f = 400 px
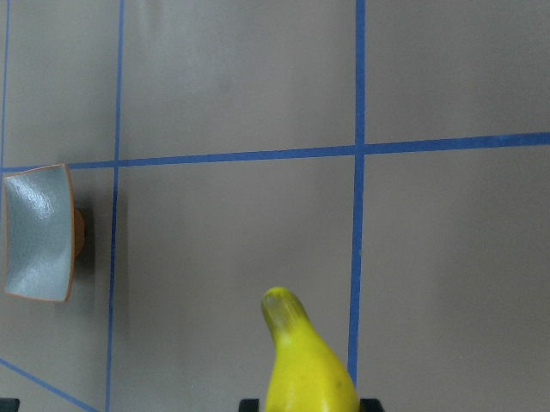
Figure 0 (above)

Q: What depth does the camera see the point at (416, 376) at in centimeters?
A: 36.3 cm
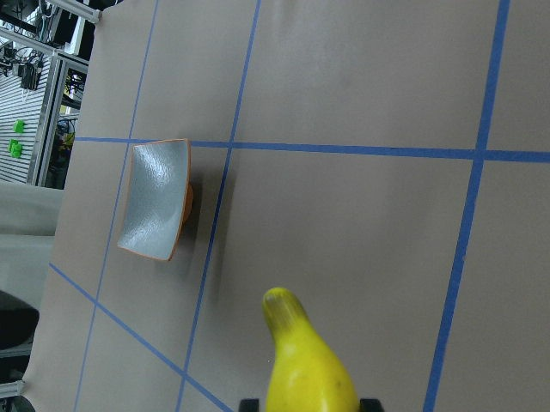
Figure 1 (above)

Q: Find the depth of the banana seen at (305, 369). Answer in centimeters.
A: 15.3 cm
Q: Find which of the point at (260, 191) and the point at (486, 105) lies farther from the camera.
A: the point at (260, 191)
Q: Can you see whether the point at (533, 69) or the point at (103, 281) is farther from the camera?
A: the point at (103, 281)
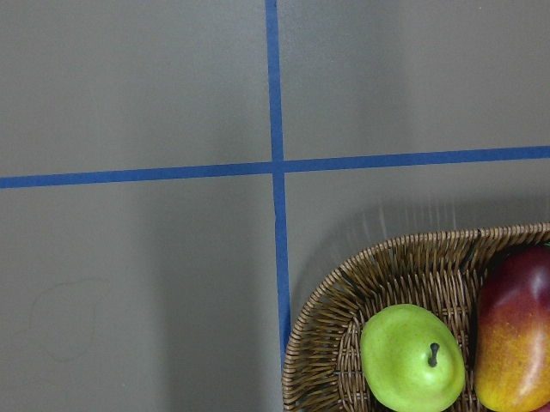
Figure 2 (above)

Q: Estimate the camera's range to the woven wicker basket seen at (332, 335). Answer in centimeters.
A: 32.2 cm
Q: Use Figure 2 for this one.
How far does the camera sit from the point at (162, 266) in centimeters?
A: 34.8 cm
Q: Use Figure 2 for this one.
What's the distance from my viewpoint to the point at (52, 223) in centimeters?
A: 35.6 cm
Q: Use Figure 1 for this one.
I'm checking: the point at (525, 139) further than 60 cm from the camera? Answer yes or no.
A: no
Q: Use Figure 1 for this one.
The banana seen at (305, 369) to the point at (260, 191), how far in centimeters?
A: 46.4 cm
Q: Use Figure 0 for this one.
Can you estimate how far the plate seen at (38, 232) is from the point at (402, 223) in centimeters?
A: 56.4 cm
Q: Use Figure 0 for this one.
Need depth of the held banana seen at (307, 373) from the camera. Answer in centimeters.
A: 15.1 cm
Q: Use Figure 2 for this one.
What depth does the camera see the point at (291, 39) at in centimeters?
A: 34.0 cm
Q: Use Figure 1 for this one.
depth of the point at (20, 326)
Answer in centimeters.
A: 22.7 cm
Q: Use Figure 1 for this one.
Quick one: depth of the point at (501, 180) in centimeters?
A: 37.3 cm
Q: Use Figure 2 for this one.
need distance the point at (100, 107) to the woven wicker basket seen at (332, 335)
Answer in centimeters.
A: 28.1 cm
